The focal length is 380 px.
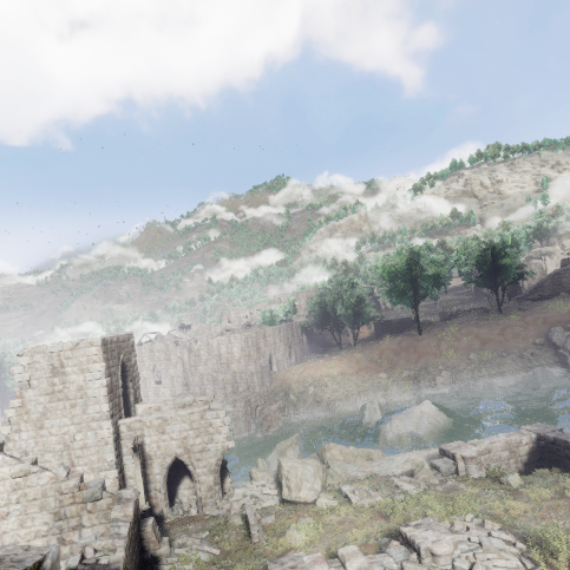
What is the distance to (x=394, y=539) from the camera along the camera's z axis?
45.0 feet

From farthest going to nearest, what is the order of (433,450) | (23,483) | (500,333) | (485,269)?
(485,269) → (500,333) → (433,450) → (23,483)

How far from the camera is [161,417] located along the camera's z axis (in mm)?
19586

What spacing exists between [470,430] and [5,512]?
3191cm

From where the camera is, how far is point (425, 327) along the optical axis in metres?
56.7

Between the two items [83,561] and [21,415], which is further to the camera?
[21,415]

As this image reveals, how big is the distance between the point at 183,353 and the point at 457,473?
38.0 meters

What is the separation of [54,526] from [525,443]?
843 inches

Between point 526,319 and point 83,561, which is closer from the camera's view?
point 83,561

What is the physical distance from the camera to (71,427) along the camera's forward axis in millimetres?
17983

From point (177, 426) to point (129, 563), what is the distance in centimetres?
943

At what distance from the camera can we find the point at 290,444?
30.1m

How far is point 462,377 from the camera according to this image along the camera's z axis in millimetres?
42553

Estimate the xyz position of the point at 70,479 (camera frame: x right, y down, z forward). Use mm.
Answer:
(-8338, 7596, 13664)

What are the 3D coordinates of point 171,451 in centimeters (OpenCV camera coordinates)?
(-616, 905, 1954)

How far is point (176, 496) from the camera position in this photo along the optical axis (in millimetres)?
22354

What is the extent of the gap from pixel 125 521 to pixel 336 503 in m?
9.16

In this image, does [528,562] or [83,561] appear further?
[528,562]

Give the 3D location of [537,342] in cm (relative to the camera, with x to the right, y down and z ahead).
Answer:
(2763, 666, 4410)

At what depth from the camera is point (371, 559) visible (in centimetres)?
1199

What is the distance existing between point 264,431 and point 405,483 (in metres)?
23.7

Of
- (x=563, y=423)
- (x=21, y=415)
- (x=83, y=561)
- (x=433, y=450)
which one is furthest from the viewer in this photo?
(x=563, y=423)

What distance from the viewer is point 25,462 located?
528 inches
